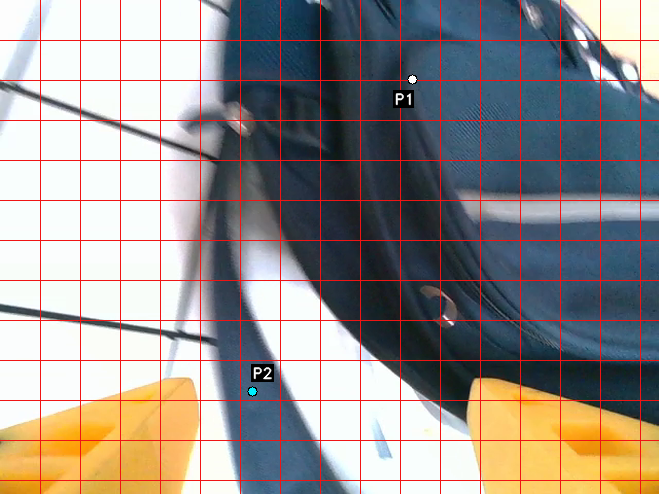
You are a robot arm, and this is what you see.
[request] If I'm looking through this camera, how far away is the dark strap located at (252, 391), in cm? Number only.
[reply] 18.9
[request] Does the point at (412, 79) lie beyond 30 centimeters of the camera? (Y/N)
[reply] N
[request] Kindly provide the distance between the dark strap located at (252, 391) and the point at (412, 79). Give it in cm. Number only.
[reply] 15.4
